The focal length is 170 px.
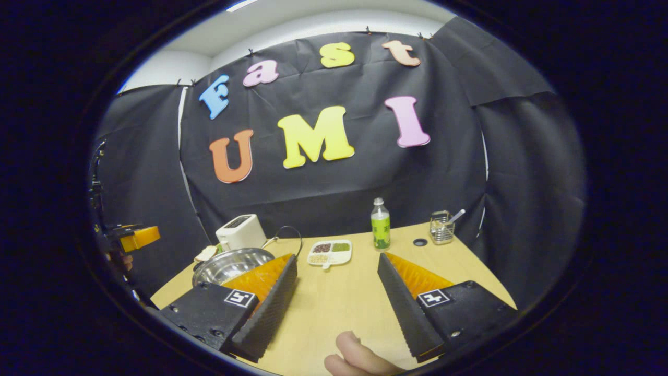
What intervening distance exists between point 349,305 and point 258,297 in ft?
1.200

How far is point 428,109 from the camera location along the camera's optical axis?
0.663 metres

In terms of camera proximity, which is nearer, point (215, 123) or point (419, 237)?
point (419, 237)

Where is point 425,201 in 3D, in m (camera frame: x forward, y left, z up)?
(0.770, -0.462, -0.051)

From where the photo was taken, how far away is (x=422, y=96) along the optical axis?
0.648 m

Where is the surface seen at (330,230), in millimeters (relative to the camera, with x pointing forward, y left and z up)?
(844, 22, -219)

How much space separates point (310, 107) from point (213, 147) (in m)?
0.596

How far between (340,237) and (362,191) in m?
0.264

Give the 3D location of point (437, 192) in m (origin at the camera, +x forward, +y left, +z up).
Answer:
(0.752, -0.531, -0.002)

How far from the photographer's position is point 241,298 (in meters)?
0.062

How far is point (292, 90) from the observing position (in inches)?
28.91

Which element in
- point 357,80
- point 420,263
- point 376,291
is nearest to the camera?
point 376,291

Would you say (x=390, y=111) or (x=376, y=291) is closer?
(x=376, y=291)

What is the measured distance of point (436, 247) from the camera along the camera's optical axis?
1.587 feet

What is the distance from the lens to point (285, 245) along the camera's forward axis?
27.01 inches

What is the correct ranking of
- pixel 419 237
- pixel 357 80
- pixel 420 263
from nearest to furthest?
pixel 420 263 → pixel 419 237 → pixel 357 80

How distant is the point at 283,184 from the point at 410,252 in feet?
2.208

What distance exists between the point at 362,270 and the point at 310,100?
888 mm

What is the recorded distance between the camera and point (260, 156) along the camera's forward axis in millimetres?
794

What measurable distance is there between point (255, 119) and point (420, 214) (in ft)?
3.447

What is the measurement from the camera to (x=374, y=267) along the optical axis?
465mm

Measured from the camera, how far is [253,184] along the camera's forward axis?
0.819 m
